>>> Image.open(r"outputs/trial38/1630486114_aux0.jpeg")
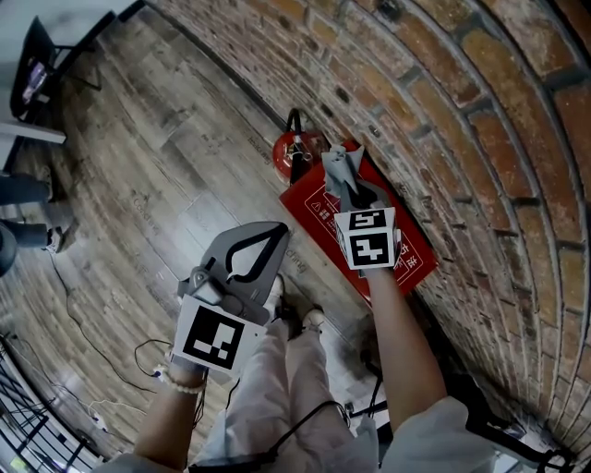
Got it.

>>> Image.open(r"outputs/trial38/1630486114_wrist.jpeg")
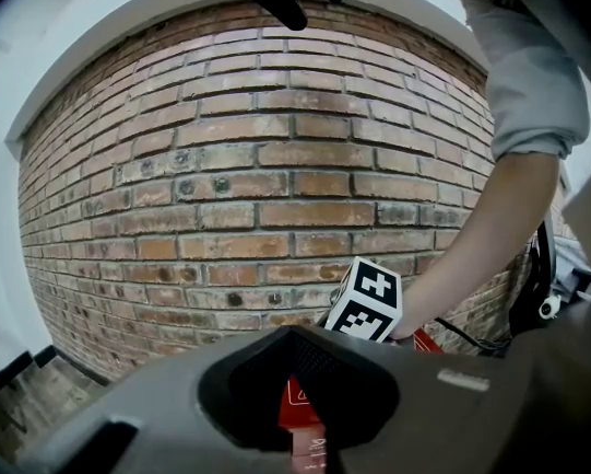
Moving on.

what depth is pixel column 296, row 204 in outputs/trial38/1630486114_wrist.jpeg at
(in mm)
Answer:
around 315mm
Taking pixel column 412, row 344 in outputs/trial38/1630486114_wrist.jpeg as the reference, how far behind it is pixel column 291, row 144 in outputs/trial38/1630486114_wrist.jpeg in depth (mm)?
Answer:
around 112mm
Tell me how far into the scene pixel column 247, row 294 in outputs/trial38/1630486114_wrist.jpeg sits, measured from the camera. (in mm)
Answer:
around 328mm
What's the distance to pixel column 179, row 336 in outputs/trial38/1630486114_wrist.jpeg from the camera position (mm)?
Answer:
around 328mm
